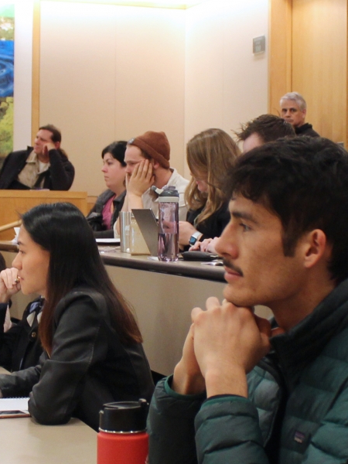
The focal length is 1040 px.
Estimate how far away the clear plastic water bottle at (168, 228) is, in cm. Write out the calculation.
Opposite edges: (168, 185), (169, 261)
True size ≈ 24.7 cm
Apparent size = sqrt((169 - 168)^2 + (261 - 185)^2) = 76 px
Distance from the camera = focal length * true size / apparent size = 1040 * 24.7 / 76 = 338.0 cm
